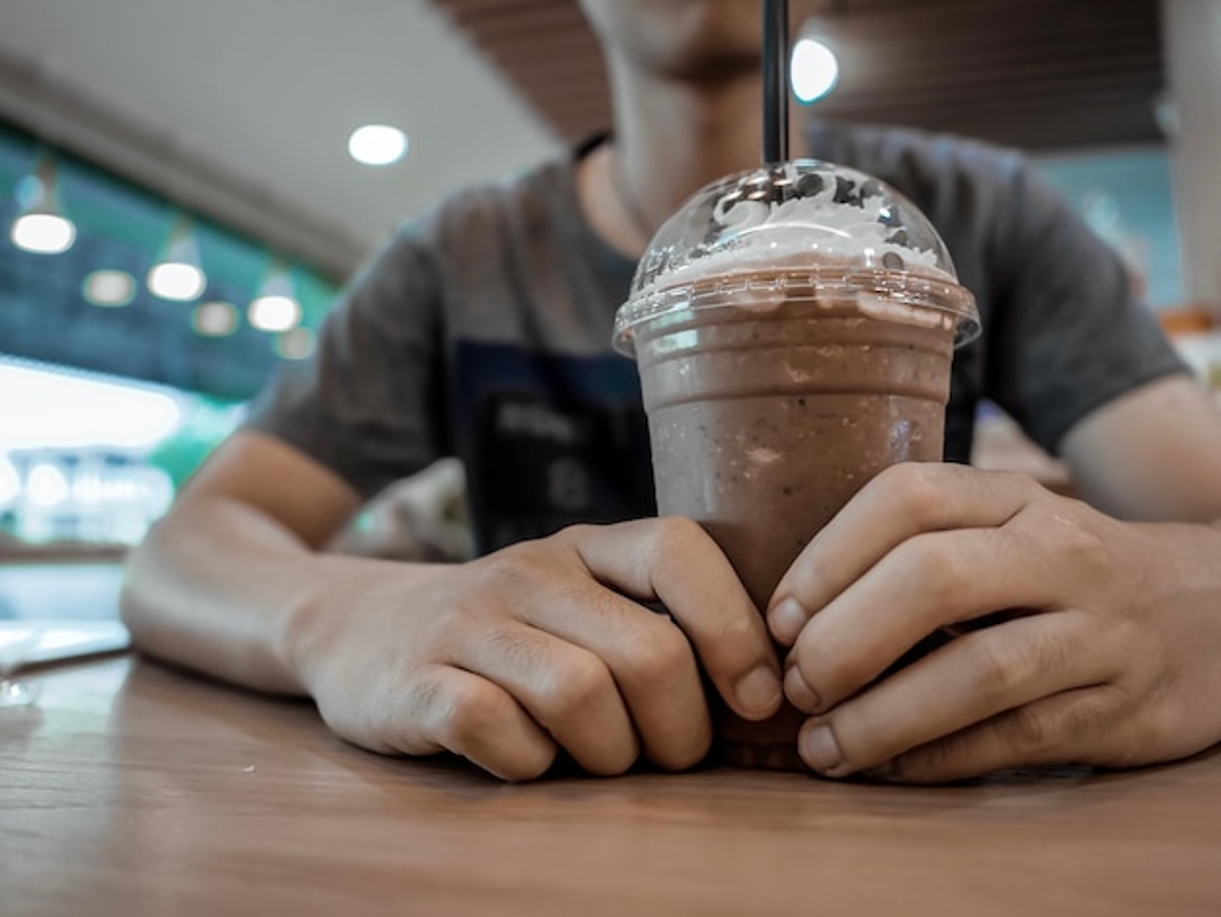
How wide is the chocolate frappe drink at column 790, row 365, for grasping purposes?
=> About 9.1 cm, judging by the image.
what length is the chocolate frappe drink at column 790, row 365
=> About 16.1 cm, I think.
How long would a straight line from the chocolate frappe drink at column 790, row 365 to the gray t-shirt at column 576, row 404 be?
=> roughly 35.4 cm
